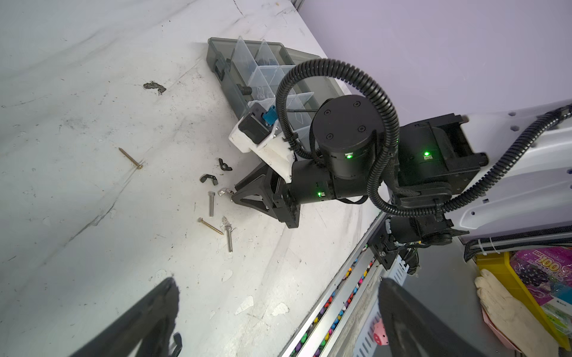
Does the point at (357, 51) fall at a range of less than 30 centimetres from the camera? no
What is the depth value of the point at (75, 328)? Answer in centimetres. Maybe 20.1 centimetres.
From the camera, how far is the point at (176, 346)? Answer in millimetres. Looks like 231 millimetres.
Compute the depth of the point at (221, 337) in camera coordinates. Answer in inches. Somewhere near 10.1 inches.
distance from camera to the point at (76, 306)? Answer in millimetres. Looks like 207 millimetres.
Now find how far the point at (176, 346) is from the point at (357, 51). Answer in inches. I get 32.3 inches.
